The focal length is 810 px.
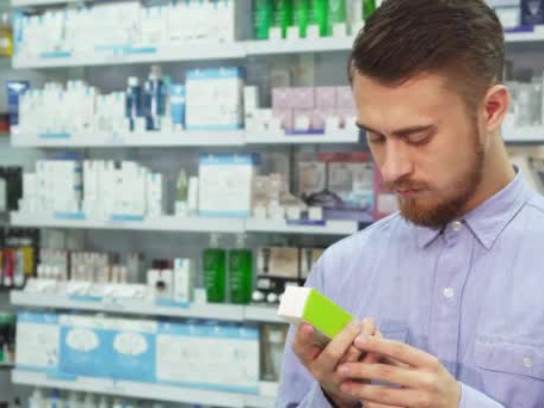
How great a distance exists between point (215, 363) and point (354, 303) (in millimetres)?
2879

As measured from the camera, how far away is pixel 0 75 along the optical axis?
535 centimetres

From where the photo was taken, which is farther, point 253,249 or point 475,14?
point 253,249

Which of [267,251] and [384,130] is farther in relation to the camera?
[267,251]

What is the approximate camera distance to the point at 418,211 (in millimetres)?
1296

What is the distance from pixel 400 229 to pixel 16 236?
3902mm

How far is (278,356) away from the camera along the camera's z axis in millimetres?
4162

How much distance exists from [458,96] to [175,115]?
3149mm

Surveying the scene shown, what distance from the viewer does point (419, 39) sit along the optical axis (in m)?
1.22

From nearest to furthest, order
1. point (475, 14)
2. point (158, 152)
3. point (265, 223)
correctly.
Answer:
1. point (475, 14)
2. point (265, 223)
3. point (158, 152)

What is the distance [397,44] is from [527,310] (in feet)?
1.49

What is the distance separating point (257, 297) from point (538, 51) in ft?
6.09

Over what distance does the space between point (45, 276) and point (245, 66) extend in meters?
1.66

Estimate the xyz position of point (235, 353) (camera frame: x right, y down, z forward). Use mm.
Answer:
(-186, 768, 4159)

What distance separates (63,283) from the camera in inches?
184

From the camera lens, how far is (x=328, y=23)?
3.93 meters

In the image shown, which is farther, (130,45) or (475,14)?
(130,45)

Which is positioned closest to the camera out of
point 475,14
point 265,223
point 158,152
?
point 475,14

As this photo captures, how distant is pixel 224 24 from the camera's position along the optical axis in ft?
13.5

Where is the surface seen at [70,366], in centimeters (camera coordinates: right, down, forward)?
(-112, 91, 457)

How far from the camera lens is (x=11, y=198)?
4938 mm

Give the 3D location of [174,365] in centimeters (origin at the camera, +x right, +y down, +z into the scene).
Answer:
(-51, 86, 430)

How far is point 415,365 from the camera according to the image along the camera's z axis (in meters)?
1.10
